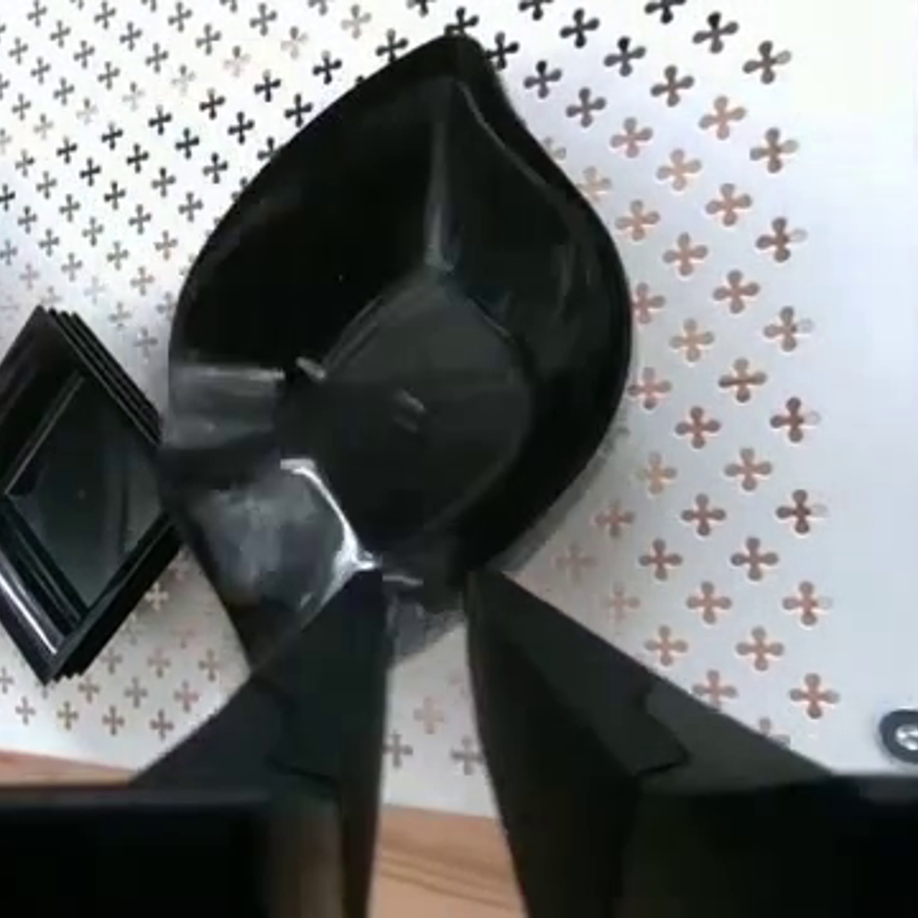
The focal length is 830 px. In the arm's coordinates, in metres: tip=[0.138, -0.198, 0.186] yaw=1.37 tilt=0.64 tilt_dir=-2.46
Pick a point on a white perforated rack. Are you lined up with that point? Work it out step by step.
White perforated rack: at (750, 587)
Where the gripper would land if lowered straight down: (565, 562)
Error right in the image ≈ 0.033 m
Error up in the image ≈ -0.003 m
Image right, in the arm's axes = (cos(yaw), sin(yaw)) = (cos(1.37), sin(1.37)) = (0.199, 0.980)
Image up, in the arm's axes = (-sin(yaw), cos(yaw)) = (-0.980, 0.199)
Move = error right * image right + error up * image up = 0.033 * (0.199, 0.980) + (-0.003) * (-0.980, 0.199) = (0.010, 0.032) m
New position = tip + move = (0.138, -0.198) + (0.010, 0.032) = (0.148, -0.166) m
Distance to move = sqrt(0.010^2 + 0.032^2) = 0.034 m
Lined up (within 0.02 m)? 0.034 >= 0.02, so no
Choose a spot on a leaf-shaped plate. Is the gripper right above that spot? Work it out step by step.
Leaf-shaped plate: at (419, 358)
Where the gripper would land if lowered straight down: (565, 562)
Error right in the image ≈ -0.013 m
Error up in the image ≈ 0.035 m
Image right, in the arm's axes = (cos(yaw), sin(yaw)) = (cos(1.37), sin(1.37)) = (0.199, 0.980)
Image up, in the arm's axes = (-sin(yaw), cos(yaw)) = (-0.980, 0.199)
Move = error right * image right + error up * image up = -0.013 * (0.199, 0.980) + 0.035 * (-0.980, 0.199) = (-0.037, -0.006) m
New position = tip + move = (0.138, -0.198) + (-0.037, -0.006) = (0.101, -0.204) m
Distance to move = sqrt((-0.037)^2 + (-0.006)^2) = 0.037 m
Lined up (within 0.02 m)? 0.037 >= 0.02, so no
